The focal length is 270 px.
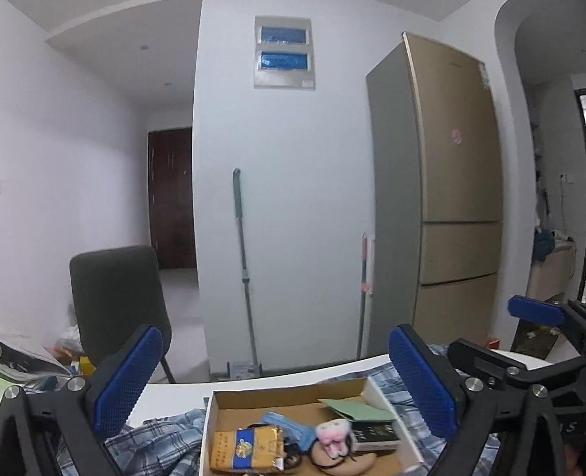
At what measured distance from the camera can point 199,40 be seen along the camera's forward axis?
3.858 feet

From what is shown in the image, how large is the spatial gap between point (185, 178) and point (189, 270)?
1392 millimetres

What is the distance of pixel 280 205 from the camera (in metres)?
1.386

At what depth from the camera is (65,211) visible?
5.477 feet

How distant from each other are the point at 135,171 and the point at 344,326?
3.363m

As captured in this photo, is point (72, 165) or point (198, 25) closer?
point (198, 25)

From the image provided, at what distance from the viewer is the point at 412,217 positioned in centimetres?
107.0

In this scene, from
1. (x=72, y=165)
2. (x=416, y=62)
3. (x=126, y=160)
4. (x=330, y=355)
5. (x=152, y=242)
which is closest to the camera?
(x=416, y=62)

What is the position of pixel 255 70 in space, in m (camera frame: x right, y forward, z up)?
(-0.189, 1.261, 0.906)

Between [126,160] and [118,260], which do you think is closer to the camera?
[118,260]

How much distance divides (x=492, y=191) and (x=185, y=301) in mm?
2929

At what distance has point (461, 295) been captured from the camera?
3.439 feet

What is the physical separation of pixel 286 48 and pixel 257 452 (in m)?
1.661

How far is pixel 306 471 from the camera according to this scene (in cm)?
23.8

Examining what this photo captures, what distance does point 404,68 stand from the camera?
93.3cm

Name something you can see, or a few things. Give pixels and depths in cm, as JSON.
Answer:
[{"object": "shallow cardboard box", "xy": [285, 395], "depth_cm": 35.6}, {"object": "yellow-blue packet", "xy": [248, 447], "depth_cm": 23.5}]

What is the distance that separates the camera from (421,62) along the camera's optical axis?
2.876 ft

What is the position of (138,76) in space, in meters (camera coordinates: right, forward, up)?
(-1.649, 2.231, 1.800)
